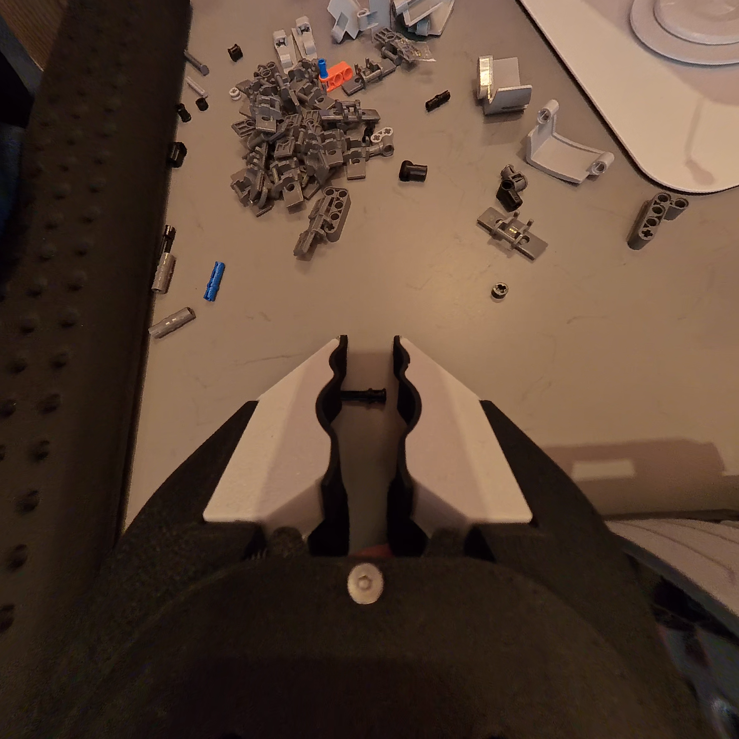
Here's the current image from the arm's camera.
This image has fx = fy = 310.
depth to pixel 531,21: 21.2 cm
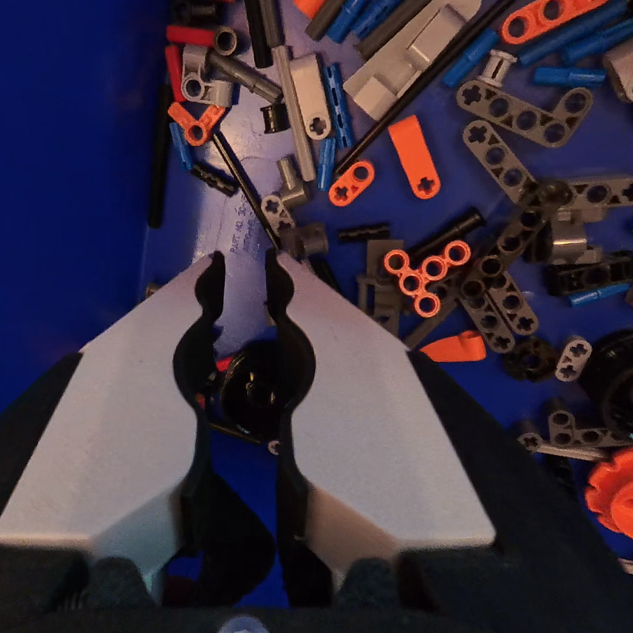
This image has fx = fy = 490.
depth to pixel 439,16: 13.1 cm
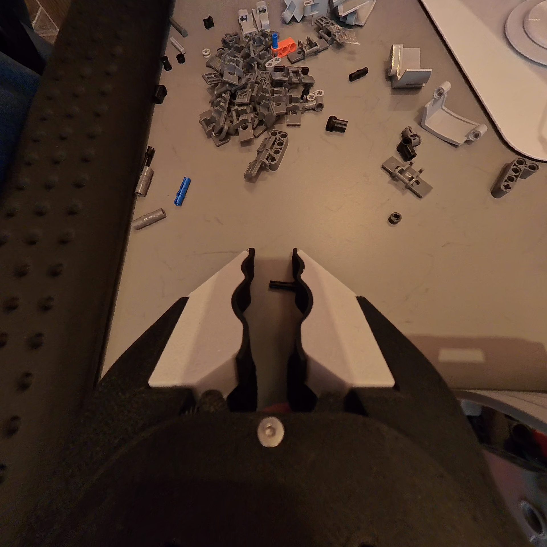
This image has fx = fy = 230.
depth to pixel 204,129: 19.3 cm
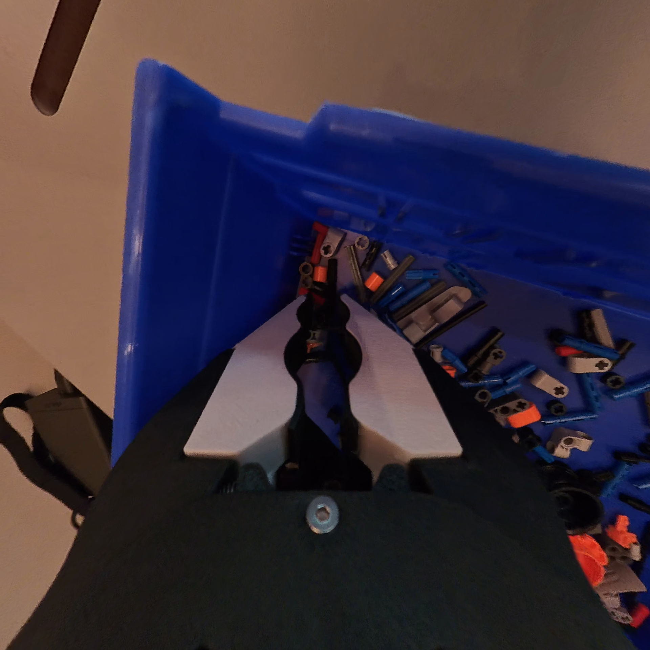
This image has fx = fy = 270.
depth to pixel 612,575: 15.6 cm
